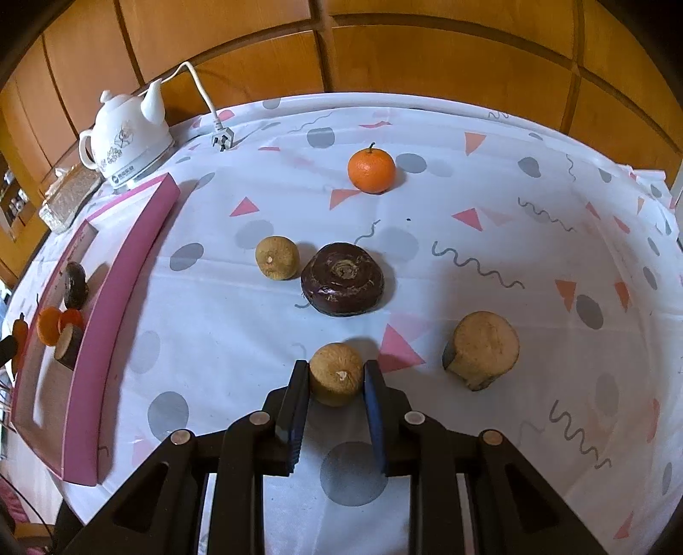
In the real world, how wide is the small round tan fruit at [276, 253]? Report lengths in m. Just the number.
0.026
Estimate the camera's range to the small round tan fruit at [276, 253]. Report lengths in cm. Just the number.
14.7
